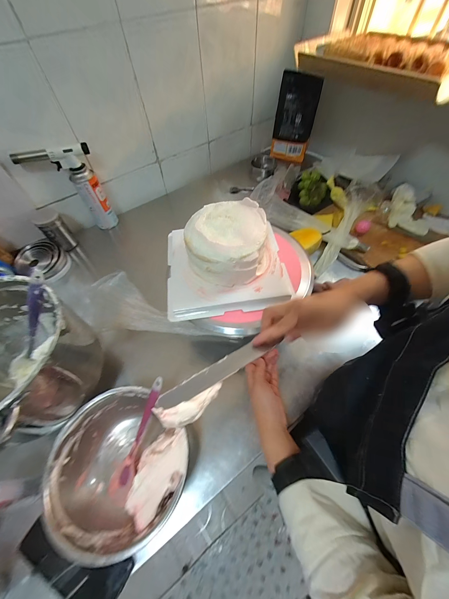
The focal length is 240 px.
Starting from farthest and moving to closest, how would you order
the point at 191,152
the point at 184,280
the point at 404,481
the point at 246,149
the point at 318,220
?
the point at 246,149
the point at 191,152
the point at 318,220
the point at 184,280
the point at 404,481

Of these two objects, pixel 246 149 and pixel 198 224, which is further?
pixel 246 149

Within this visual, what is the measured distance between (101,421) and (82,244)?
572 mm

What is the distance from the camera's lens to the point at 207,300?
16.67 inches

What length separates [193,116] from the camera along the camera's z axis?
73.0cm

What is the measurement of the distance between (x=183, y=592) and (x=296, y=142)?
65.28 inches

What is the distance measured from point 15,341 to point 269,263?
52.2 centimetres

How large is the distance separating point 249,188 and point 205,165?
173mm

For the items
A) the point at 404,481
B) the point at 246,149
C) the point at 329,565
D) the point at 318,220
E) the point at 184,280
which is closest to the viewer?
the point at 404,481

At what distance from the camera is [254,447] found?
428 millimetres

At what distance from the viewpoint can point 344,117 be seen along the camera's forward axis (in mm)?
853

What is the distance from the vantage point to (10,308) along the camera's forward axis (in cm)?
42.9

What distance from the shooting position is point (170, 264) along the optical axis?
0.495m

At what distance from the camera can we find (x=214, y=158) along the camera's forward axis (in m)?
0.889

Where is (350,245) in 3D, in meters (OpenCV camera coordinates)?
(0.337, -0.144, 0.630)

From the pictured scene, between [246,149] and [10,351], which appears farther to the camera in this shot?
[246,149]

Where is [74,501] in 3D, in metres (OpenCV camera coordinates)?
(-0.224, 0.302, 0.354)

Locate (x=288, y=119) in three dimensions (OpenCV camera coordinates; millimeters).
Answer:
(224, -627, 824)

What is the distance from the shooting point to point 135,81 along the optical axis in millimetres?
602

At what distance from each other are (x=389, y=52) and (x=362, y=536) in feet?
3.308

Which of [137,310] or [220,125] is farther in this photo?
[220,125]

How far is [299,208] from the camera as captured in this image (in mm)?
679

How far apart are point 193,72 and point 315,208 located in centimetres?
50.4
